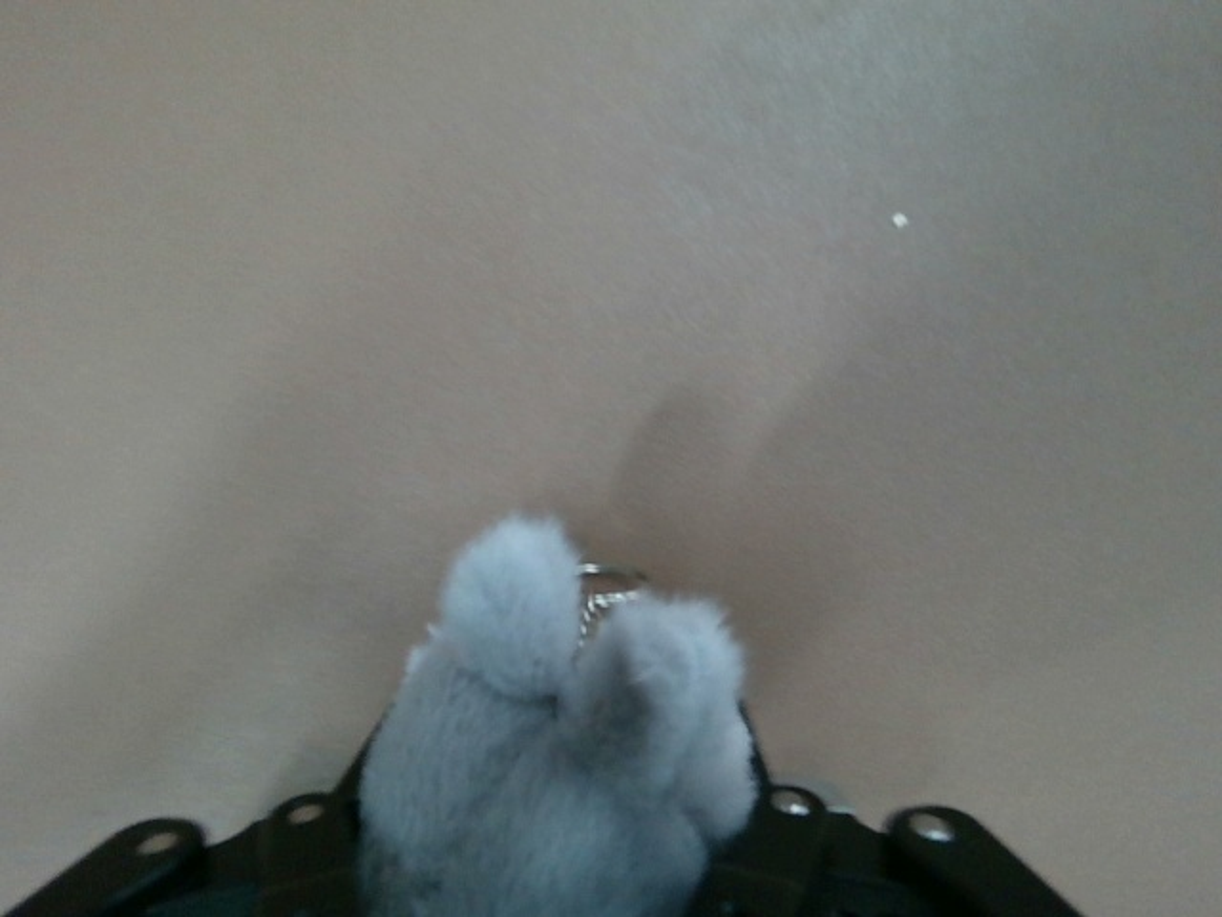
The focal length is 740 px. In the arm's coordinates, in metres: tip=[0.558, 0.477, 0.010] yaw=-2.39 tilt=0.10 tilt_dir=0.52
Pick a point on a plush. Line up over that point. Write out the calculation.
Plush: at (556, 767)
Where the gripper would land: (567, 729)
Error right in the image ≈ 0.008 m
Error up in the image ≈ 0.021 m (measured parallel to the ground, though from here the point appears below the landing spot)
Image right, in the arm's axes = (cos(yaw), sin(yaw)) = (cos(-2.39), sin(-2.39)) = (-0.731, -0.683)
Image up, in the arm's axes = (-sin(yaw), cos(yaw)) = (0.683, -0.731)
Move = error right × image right + error up × image up = 0.008 × (-0.731, -0.683) + 0.021 × (0.683, -0.731) = (0.008, -0.021) m
New position = tip + move = (0.558, 0.477) + (0.008, -0.021) = (0.566, 0.456) m
Length of the move = √(0.008² + (-0.021)²) = 0.022 m
Lined up before moving (within 0.02 m)? 0.022 ≥ 0.02, so no
